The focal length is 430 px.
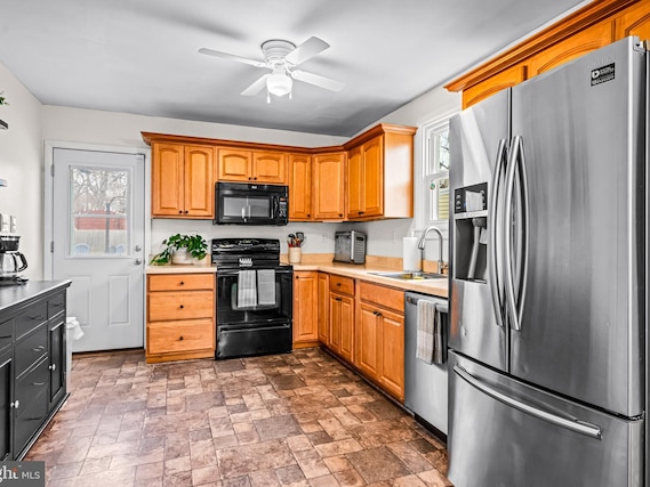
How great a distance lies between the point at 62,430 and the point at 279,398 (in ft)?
4.44

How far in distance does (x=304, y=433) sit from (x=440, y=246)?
180 cm

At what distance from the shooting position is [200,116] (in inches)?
182

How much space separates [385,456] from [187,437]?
115 cm

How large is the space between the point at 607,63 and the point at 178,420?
2.88m

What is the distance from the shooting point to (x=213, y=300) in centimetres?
416

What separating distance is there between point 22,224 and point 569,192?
4080 mm

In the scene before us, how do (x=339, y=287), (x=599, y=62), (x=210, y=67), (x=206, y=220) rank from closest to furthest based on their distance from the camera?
1. (x=599, y=62)
2. (x=210, y=67)
3. (x=339, y=287)
4. (x=206, y=220)

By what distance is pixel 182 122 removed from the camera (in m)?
4.71

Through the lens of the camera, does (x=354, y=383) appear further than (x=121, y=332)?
No

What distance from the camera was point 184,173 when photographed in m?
4.38

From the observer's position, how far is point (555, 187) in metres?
1.49

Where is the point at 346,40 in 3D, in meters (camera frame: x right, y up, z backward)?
(0.14, 1.32, -2.82)

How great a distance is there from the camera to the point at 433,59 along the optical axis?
3096 mm

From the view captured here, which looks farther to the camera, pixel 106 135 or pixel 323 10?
pixel 106 135

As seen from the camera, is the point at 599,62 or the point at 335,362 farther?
the point at 335,362

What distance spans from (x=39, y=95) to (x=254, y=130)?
6.76 feet

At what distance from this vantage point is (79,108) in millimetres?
4377

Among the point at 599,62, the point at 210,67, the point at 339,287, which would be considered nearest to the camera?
the point at 599,62

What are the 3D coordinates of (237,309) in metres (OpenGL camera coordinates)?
(-0.85, -0.64, -4.21)

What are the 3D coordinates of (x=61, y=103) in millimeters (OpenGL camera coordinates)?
(-2546, 1356, -4230)

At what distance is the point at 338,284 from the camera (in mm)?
4014

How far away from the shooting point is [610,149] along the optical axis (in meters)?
1.33
